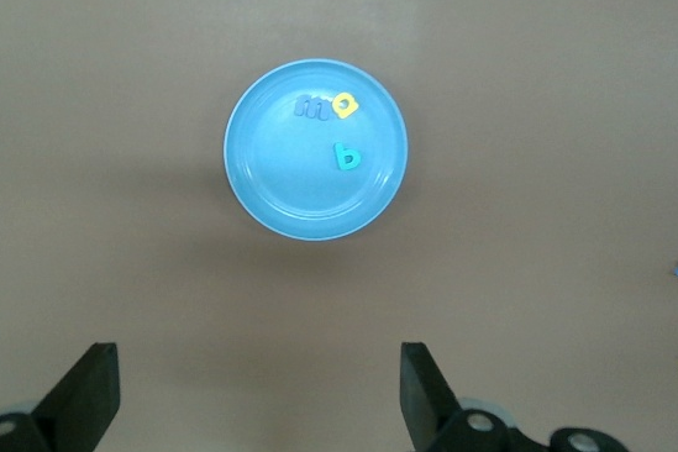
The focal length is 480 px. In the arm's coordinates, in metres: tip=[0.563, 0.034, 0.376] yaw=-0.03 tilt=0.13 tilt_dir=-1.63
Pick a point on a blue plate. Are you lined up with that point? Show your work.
Blue plate: at (277, 180)
Going straight down, the gripper lands at: (283, 156)
Gap right in the picture: about -0.007 m
Gap up in the picture: about -0.027 m
Picture right, in the arm's axes = (cos(yaw), sin(yaw)) = (cos(-0.03), sin(-0.03)) = (1.000, -0.030)
Picture up, in the arm's axes = (-sin(yaw), cos(yaw)) = (0.030, 1.000)
Move = gap right * picture right + gap up * picture up = -0.007 * (1.000, -0.030) + (-0.027) * (0.030, 1.000) = (-0.008, -0.027) m
Target = tip + move = (0.563, 0.034) + (-0.008, -0.027) = (0.555, 0.007) m
Distance to move = sqrt((-0.008)^2 + (-0.027)^2) = 0.028 m
Lined up (within 0.02 m)? 0.028 >= 0.02, so no
